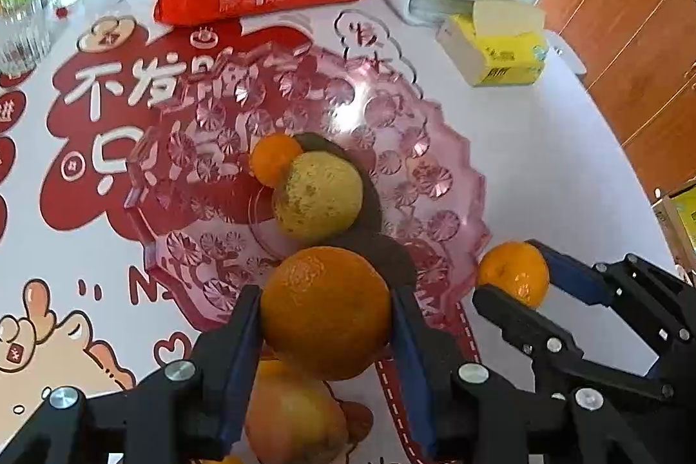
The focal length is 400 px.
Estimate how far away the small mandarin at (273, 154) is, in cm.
33.3
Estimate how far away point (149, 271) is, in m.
0.22
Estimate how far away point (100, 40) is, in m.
0.40
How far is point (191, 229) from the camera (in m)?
0.28
